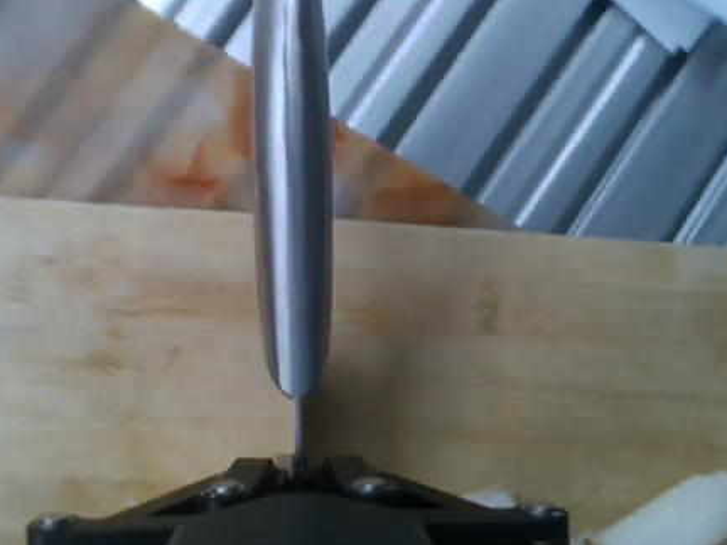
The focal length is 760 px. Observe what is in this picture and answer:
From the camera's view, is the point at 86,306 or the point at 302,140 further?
the point at 86,306

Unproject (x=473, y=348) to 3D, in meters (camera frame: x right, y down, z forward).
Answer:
(0.041, 0.028, 0.288)

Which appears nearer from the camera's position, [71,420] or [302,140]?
[302,140]

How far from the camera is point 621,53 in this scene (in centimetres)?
32.1

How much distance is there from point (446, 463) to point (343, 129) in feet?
0.441

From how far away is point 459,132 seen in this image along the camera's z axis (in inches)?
12.25

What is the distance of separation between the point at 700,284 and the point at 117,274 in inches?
8.63

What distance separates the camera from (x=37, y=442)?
0.267m

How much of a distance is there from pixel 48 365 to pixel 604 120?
238mm

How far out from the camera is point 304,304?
16.1cm

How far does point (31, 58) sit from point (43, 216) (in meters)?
0.067

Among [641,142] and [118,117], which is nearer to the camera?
[118,117]

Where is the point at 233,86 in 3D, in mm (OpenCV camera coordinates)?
(-51, -74, 298)

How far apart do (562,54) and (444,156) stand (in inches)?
2.56

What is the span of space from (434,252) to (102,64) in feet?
0.486

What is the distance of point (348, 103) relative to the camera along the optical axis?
0.305m

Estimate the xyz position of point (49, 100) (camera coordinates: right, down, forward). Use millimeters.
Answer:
(-122, -67, 288)

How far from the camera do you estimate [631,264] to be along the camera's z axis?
0.297 m

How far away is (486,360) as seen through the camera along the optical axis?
289mm

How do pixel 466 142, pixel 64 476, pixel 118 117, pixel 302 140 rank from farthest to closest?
pixel 466 142 → pixel 118 117 → pixel 64 476 → pixel 302 140

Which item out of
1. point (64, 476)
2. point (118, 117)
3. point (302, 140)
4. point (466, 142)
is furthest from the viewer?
point (466, 142)

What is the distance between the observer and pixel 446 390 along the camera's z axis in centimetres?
28.7

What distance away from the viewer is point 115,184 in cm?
29.0
